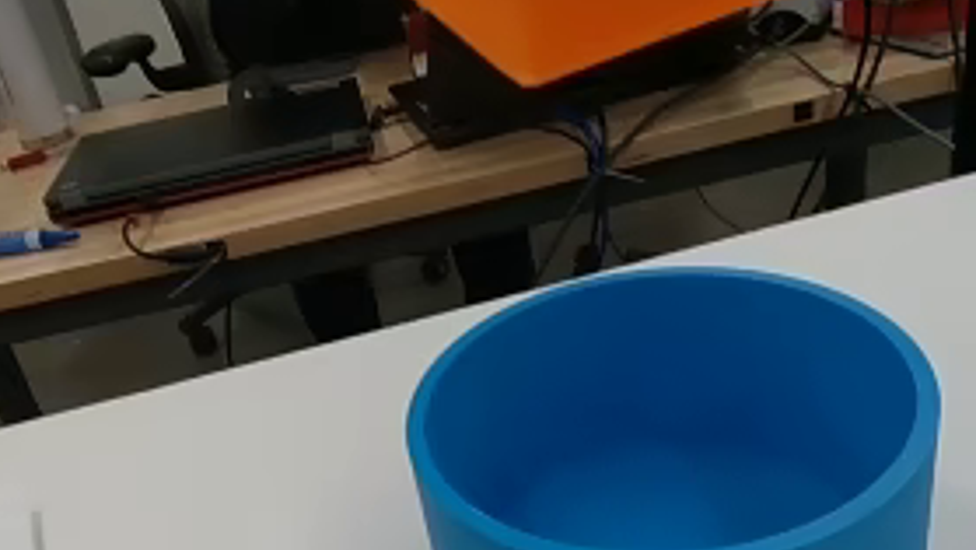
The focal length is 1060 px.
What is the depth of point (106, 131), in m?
1.310
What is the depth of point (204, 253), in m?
1.056
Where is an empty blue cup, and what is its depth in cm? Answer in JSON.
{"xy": [676, 513], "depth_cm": 43.2}
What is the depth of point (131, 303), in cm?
107.9
